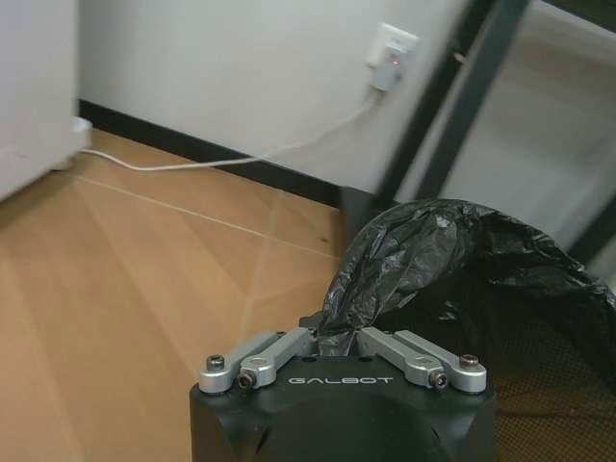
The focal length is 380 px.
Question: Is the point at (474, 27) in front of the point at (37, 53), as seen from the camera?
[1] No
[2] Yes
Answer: 1

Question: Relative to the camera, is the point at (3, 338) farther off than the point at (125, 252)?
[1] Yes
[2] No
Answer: 2

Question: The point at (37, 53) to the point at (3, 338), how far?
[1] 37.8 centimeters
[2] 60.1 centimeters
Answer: 1

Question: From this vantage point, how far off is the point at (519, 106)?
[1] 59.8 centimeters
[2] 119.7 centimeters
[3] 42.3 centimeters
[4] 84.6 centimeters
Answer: 4

